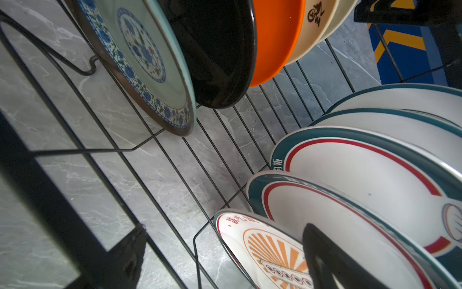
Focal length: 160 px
- Is it left or right that the patterned plate at (x=127, y=30) needs to move in order to be horizontally centred in the image? Return JSON.
- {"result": "right"}
- Along the gripper's pointing axis, does a displacement of 8.3 cm leave the fingertips short of the plane level with the teal-and-red-banded plate at (x=388, y=174)? Return JSON.
- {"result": false}
- Determine if the patterned plate at (x=127, y=30) sits right or left of the teal-and-red-banded plate at (x=388, y=174) in the picture. Return JSON.
- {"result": "left"}
